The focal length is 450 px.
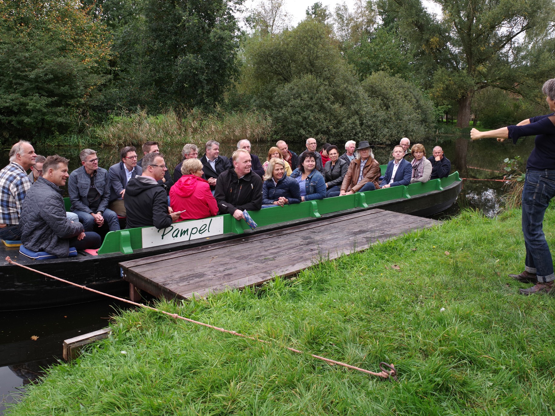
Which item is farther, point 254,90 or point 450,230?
point 254,90

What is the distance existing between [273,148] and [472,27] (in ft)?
89.3

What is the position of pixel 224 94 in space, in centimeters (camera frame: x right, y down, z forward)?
(-356, -759, 2982)

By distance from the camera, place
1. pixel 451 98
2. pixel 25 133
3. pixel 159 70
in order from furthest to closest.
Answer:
pixel 451 98 > pixel 159 70 > pixel 25 133

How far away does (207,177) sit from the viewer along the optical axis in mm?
7572

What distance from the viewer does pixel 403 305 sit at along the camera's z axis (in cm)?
346

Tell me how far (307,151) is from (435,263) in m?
3.59

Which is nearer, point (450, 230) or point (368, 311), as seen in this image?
point (368, 311)

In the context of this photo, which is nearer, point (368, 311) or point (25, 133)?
point (368, 311)

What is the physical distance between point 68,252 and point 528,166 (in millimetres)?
4685

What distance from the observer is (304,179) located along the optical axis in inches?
303

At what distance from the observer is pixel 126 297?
18.3ft

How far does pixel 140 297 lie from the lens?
203 inches

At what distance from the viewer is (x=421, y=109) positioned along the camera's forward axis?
93.7 ft

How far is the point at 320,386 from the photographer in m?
2.53

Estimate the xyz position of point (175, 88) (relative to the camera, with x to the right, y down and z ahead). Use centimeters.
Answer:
(-607, -715, 2670)

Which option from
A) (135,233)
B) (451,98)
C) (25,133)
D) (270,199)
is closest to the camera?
(135,233)

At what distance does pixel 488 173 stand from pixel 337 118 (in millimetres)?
10803

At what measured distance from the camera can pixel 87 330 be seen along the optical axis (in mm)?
4849

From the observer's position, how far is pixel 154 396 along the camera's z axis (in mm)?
2625

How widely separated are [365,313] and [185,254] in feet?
8.56

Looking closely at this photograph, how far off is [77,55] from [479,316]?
23652 mm

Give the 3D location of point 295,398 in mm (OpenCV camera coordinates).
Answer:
(99, 1066, 2489)
